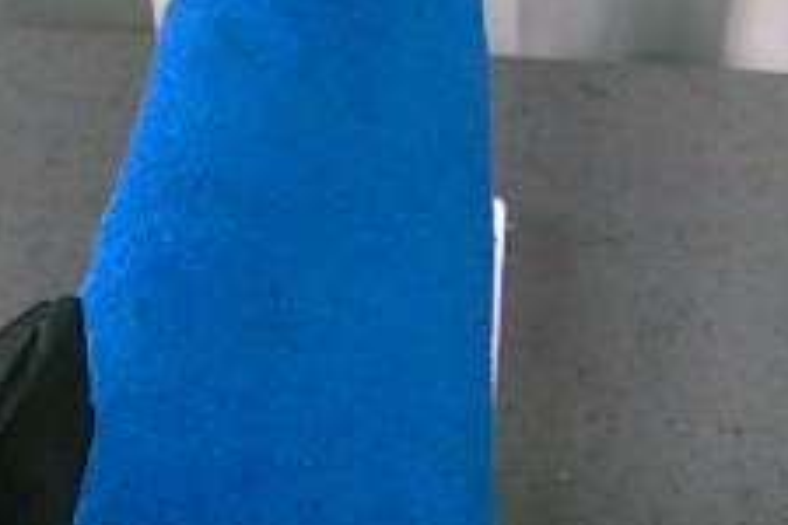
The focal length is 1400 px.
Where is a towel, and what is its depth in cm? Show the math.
Position in the image: (295, 253)
Edge pixels: (90, 263), (499, 285)
Size in the image = √((499 − 90)² + (285 − 263)²) = 410 px
True size ≈ 10.5 cm
Distance = focal length × true size / size in the image = 1400 × 10.5 / 410 = 35.9 cm
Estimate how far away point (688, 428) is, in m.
0.478
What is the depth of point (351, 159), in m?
0.367
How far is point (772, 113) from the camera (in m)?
0.653
